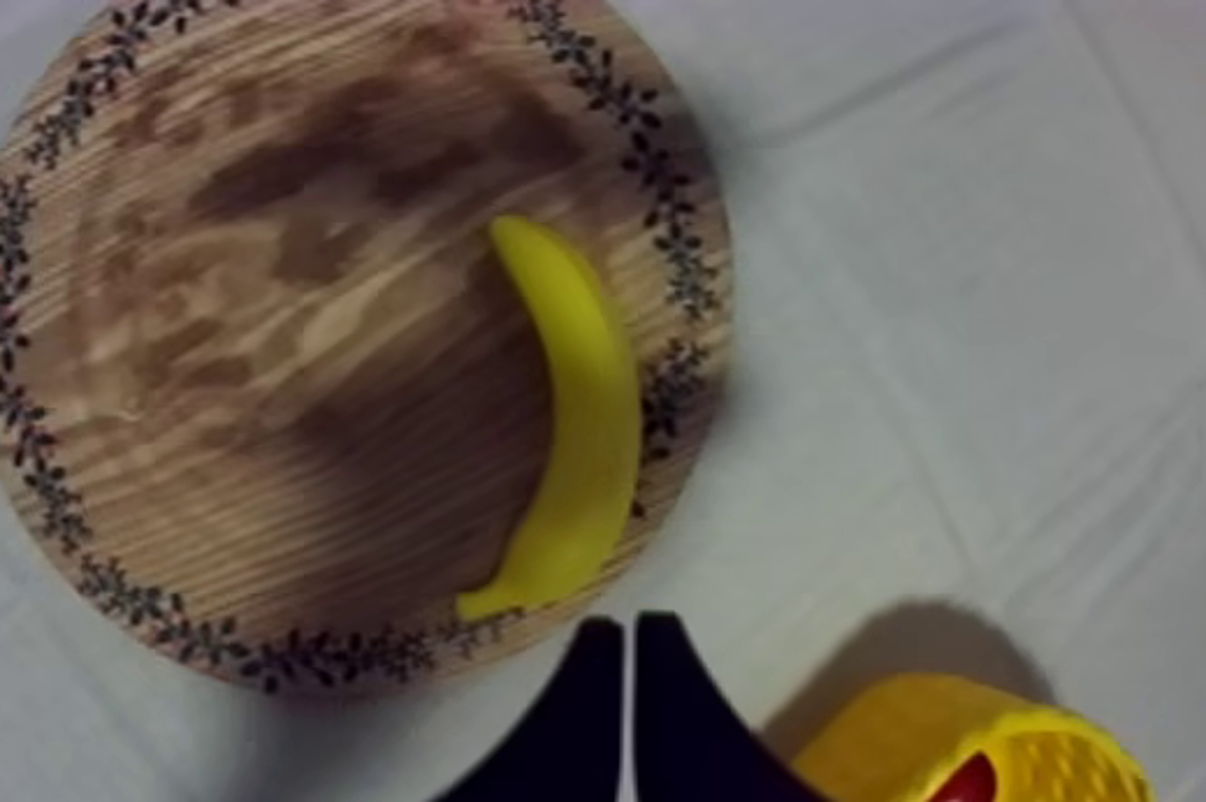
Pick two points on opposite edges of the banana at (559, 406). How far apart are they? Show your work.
Physical size ≈ 12.4 cm
Edge pixels: (542, 603), (573, 250)
Size in pixels = √((573 - 542)² + (603 - 250)²) = 354 px
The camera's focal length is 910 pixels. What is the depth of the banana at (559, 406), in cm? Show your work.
Distance from the camera = focal length × physical size / size in pixels = 910 × 12.4 / 354 = 31.9 cm
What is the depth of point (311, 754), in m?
0.326
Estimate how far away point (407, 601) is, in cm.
32.3
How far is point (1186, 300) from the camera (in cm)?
40.5
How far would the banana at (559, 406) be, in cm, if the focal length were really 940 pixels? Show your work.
Distance from the camera = focal length × physical size / size in pixels = 940 × 12.4 / 354 = 32.9 cm
